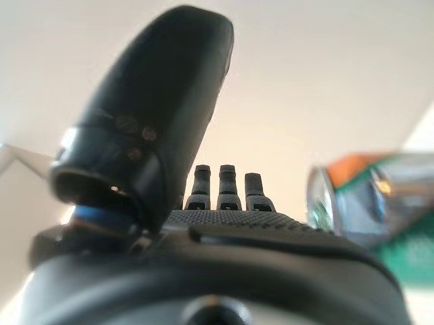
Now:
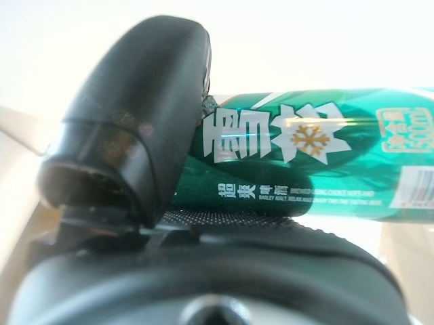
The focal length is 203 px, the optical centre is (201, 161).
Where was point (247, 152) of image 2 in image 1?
out of view
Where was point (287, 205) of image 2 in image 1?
moved
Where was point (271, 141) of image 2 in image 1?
out of view
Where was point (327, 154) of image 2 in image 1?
out of view
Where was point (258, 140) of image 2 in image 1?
out of view
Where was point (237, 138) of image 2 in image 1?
out of view
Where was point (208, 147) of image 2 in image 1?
out of view
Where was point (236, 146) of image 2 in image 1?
out of view
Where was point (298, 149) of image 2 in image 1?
out of view
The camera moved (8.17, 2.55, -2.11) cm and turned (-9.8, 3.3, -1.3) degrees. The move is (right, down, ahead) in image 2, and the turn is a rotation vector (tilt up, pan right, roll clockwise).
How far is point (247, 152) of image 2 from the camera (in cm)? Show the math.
Same point in image 1: out of view, so can't triangulate
Depth by eye ~ 7.2 cm
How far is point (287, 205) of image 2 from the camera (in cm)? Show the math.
Same point in image 1: it moved, so can't triangulate
Depth by eye ~ 7.5 cm
